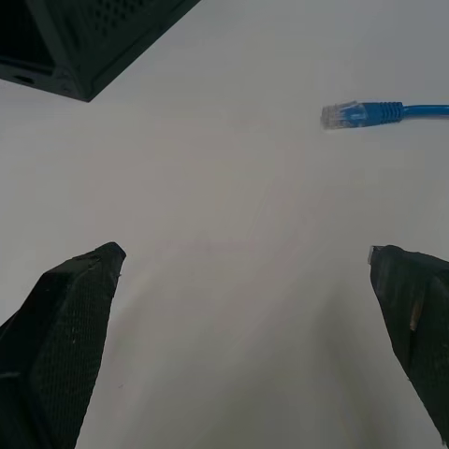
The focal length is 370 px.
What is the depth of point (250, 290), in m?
0.150
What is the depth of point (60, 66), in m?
0.227
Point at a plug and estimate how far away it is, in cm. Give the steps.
Location: (348, 114)
Edge pixels: (320, 117), (403, 110)
Span in pixels = sqrt((403 - 320)^2 + (117 - 110)^2) = 83 px
Real span ≈ 4.3 cm
Depth = focal length * real span / span in pixels = 370 * 4.3 / 83 = 19.2 cm
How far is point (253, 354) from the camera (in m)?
0.132
